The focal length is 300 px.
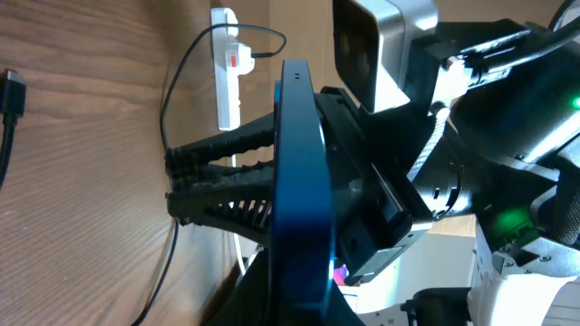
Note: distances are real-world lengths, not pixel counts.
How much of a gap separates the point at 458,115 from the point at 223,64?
1.335ft

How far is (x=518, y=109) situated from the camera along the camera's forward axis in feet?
0.483

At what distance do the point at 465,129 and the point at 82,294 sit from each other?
0.325 m

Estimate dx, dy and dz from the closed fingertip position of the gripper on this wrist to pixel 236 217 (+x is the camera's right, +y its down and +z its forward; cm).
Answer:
(-2.5, -0.8, 4.4)

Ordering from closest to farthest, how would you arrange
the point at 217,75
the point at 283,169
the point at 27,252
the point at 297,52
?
the point at 283,169 < the point at 27,252 < the point at 217,75 < the point at 297,52

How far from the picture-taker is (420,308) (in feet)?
1.271

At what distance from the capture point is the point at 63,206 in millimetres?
231

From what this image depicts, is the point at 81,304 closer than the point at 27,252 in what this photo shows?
No

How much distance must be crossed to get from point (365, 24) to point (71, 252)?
10.92 inches

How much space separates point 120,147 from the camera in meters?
0.292

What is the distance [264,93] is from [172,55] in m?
0.503

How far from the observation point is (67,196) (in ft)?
0.769

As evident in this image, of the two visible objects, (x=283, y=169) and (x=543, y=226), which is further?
(x=543, y=226)

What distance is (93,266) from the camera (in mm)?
264

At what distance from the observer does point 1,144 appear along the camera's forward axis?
183mm

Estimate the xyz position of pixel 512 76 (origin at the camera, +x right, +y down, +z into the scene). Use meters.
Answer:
(0.110, -0.044, 0.146)

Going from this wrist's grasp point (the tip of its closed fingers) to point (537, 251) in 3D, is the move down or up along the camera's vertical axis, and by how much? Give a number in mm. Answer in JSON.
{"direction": "down", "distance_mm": 20}

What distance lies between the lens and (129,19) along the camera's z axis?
0.961 feet

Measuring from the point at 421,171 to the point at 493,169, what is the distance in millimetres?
60

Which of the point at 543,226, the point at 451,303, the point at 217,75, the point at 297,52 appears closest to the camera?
the point at 543,226

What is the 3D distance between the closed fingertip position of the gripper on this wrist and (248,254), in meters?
0.662

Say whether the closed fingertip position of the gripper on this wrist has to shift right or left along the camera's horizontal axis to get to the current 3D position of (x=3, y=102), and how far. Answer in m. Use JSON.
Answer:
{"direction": "left", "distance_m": 0.178}

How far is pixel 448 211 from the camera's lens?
0.180m

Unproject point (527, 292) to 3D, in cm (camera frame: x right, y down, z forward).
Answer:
(19.7, 10.9, 24.4)

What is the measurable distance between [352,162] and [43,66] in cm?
23.0

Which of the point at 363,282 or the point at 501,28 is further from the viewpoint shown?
the point at 363,282

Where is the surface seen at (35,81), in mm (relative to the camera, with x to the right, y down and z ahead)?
(-181, -58, 205)
